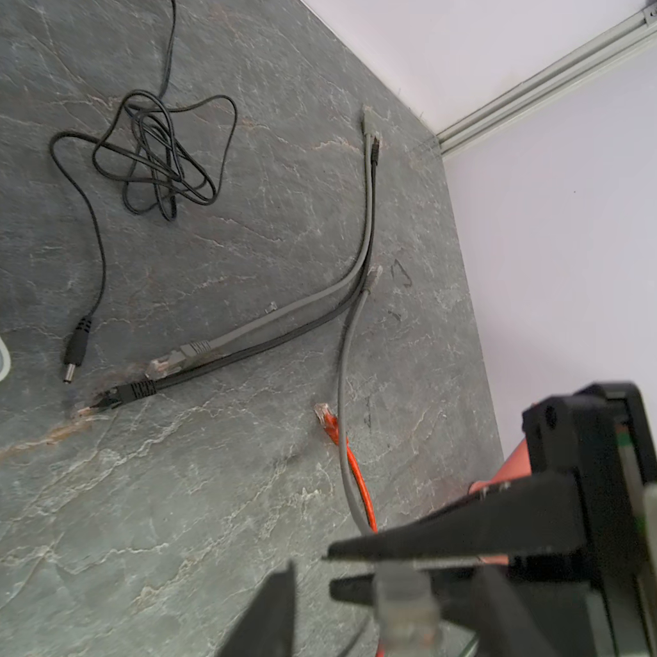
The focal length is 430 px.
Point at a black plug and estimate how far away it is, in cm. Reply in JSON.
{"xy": [75, 353], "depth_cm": 22.2}
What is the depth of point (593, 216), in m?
0.72
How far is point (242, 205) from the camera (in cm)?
35.1
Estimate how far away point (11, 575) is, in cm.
18.9
